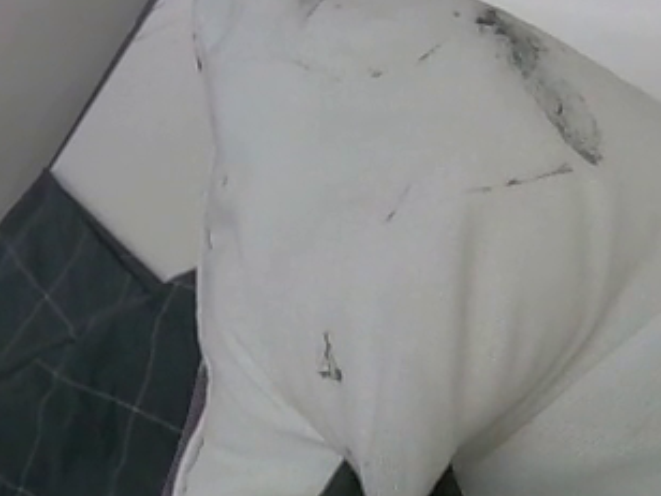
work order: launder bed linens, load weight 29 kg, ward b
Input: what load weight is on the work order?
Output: 29 kg
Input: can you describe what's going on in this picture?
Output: a soft white item fills most of the view, with dark smudges and scuff marks on its surface. the tips of a dark gripper show at the bottom edge, where the material is bunched up into folds. on the left there's a dark cloth with a pale grid pattern.
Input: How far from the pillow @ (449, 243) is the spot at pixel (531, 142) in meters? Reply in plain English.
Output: Somewhere around 0.027 m.
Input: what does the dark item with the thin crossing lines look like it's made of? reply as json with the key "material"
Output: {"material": "fabric"}
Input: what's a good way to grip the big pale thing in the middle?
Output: pinch a fold of the loose material gently between the fingers, since it's soft and gives easily.
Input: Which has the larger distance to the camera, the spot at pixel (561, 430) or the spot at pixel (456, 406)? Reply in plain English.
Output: Farther: the spot at pixel (561, 430)
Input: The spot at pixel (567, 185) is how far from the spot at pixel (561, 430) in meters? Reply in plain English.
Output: Around 0.048 m, point to point.
